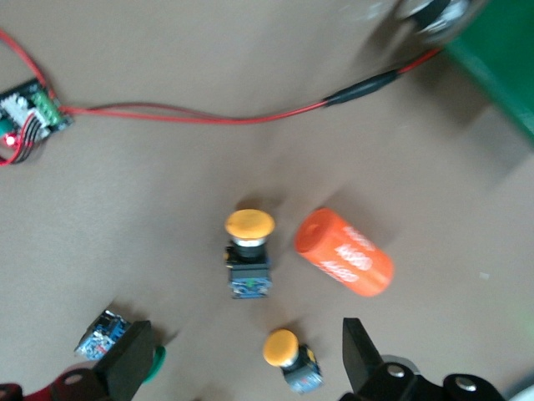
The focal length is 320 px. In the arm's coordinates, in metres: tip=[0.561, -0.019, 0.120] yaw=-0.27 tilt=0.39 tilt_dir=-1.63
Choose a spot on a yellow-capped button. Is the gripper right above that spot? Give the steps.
Yellow-capped button: at (247, 223)
Spot straight below the gripper: (244, 219)
Error right in the picture ≈ 0.002 m
Error up in the picture ≈ -0.003 m
Picture right, in the arm's axes = (cos(yaw), sin(yaw)) = (cos(-0.27), sin(-0.27)) = (0.964, -0.267)
Picture up, in the arm's axes = (-sin(yaw), cos(yaw)) = (0.267, 0.964)
Move = error right · picture right + error up · picture up = 0.002 · (0.964, -0.267) + (-0.003) · (0.267, 0.964) = (0.001, -0.003) m
Target = tip + move = (0.561, -0.019) + (0.001, -0.003) = (0.562, -0.022) m
Length of the move = √(0.001² + (-0.003)²) = 0.003 m
Lined up (within 0.02 m)? 0.003 < 0.02, so yes
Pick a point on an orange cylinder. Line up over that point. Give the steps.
Orange cylinder: at (327, 240)
Spot straight below the gripper: (244, 219)
Error right in the picture ≈ 0.064 m
Error up in the picture ≈ -0.011 m
Picture right, in the arm's axes = (cos(yaw), sin(yaw)) = (cos(-0.27), sin(-0.27)) = (0.964, -0.267)
Picture up, in the arm's axes = (-sin(yaw), cos(yaw)) = (0.267, 0.964)
Move = error right · picture right + error up · picture up = 0.064 · (0.964, -0.267) + (-0.011) · (0.267, 0.964) = (0.059, -0.028) m
Target = tip + move = (0.561, -0.019) + (0.059, -0.028) = (0.620, -0.047) m
Length of the move = √(0.059² + (-0.028)²) = 0.065 m
Already lined up (within 0.02 m)? 0.065 ≥ 0.02, so no
